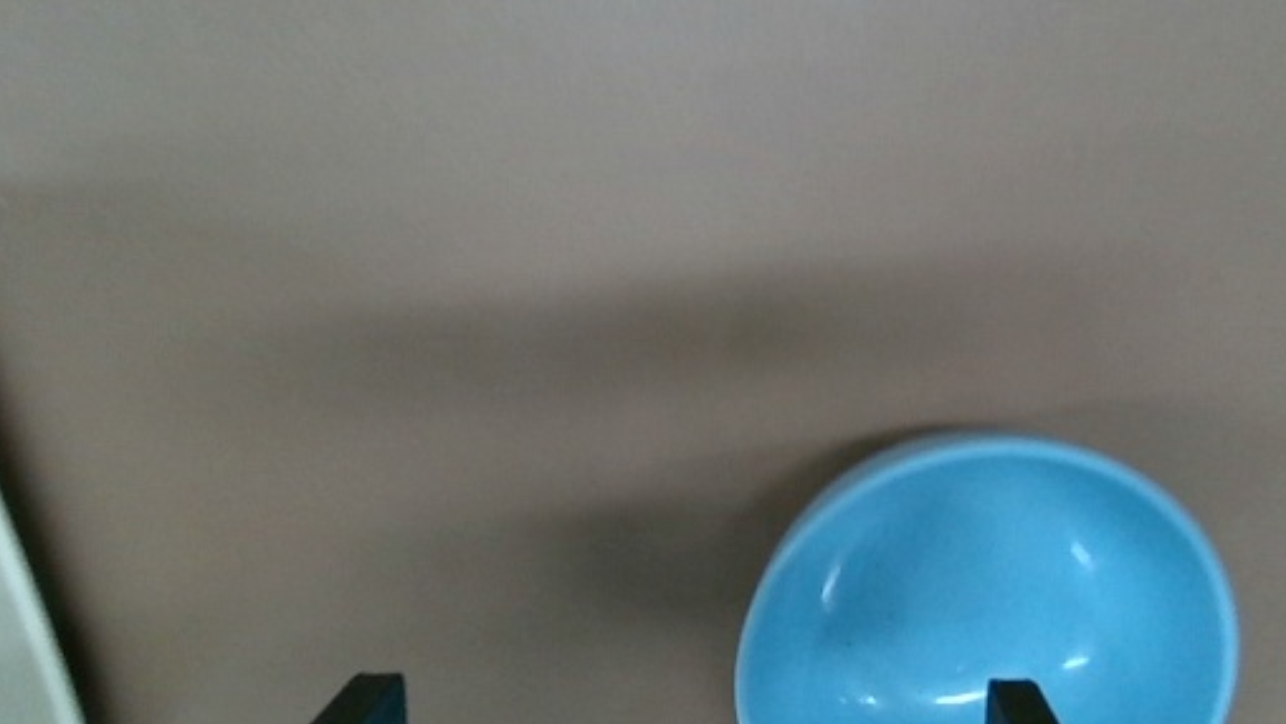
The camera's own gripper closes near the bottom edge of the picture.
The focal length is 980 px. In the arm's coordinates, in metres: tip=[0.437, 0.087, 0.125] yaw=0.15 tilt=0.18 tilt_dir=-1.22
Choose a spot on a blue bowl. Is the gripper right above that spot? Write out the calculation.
Blue bowl: pixel (965, 560)
Spot straight below the gripper: (710, 421)
Gap right in the picture ~ 0.075 m
Gap up in the picture ~ -0.043 m
Picture right, in the arm's axes = (cos(yaw), sin(yaw)) = (cos(0.15), sin(0.15)) = (0.989, 0.149)
Picture up, in the arm's axes = (-sin(yaw), cos(yaw)) = (-0.149, 0.989)
Move = gap right * picture right + gap up * picture up = 0.075 * (0.989, 0.149) + (-0.043) * (-0.149, 0.989) = (0.081, -0.031) m
New position = tip + move = (0.437, 0.087) + (0.081, -0.031) = (0.518, 0.056) m
Distance to move = sqrt(0.081**2 + (-0.031)**2) = 0.087 m
Lined up (within 0.02 m)? 0.087 >= 0.02, so no
